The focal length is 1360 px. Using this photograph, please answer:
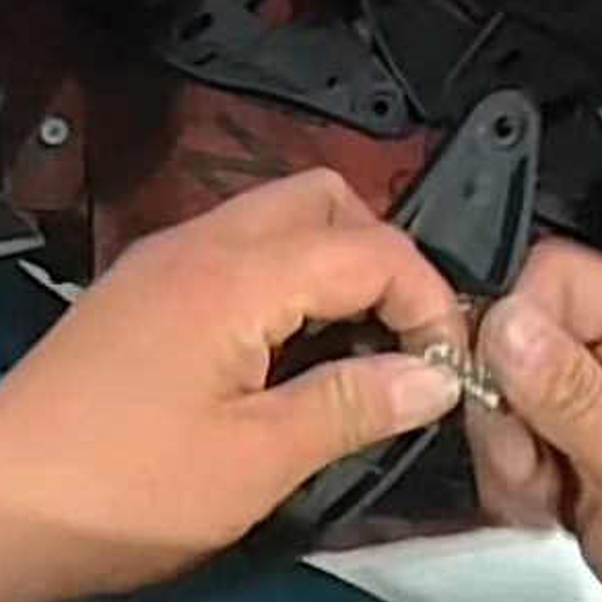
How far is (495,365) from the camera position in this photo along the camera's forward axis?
315mm

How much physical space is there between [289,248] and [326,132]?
0.540ft

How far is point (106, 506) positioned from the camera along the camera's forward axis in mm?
283

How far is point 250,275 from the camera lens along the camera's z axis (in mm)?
295

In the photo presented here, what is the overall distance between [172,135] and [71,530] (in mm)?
194

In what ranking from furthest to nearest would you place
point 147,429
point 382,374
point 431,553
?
point 431,553 > point 382,374 > point 147,429

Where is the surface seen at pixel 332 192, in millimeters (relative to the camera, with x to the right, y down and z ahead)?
(8, -27, 334)

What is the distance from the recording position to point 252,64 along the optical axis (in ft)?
1.459

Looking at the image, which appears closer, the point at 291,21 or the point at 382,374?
the point at 382,374

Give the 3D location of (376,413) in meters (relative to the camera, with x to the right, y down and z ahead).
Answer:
(0.018, 0.026, 0.315)

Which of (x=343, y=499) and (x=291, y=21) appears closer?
(x=343, y=499)

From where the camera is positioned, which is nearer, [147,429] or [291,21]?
[147,429]

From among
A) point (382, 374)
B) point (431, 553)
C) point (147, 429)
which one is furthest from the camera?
point (431, 553)

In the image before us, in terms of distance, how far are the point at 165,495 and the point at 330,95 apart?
196 millimetres

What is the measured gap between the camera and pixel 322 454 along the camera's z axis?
1.002 ft

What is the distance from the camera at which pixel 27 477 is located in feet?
0.934

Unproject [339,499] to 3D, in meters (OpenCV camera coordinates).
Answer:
(0.010, 0.049, 0.339)

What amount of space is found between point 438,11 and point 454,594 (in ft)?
0.633

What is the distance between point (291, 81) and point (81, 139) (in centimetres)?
7.1

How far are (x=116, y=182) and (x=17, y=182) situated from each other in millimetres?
31

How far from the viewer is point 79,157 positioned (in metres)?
0.448

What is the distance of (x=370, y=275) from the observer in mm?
305

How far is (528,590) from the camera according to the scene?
1.415 ft
